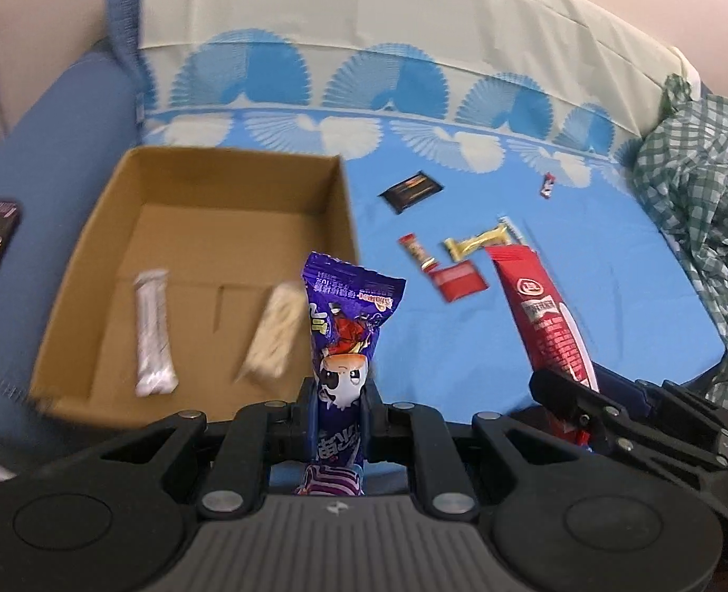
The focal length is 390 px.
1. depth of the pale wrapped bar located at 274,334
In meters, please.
0.391m
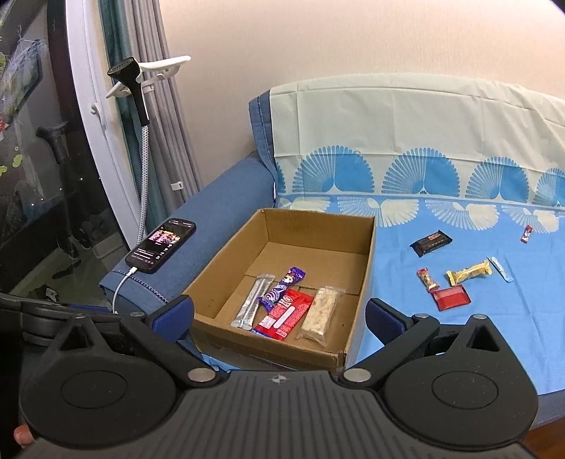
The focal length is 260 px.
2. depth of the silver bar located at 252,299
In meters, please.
0.520m
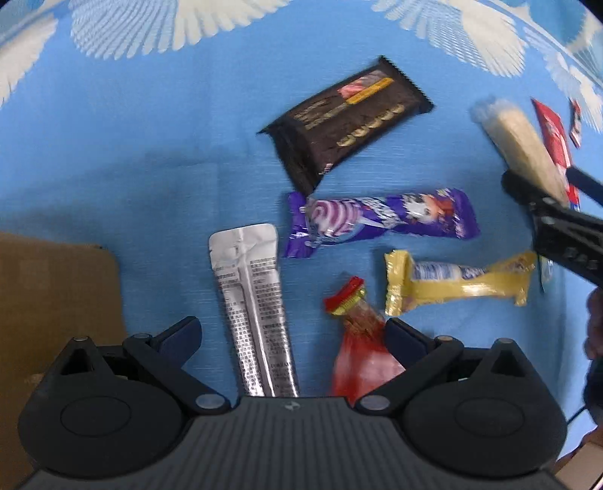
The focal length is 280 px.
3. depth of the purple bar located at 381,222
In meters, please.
0.153m
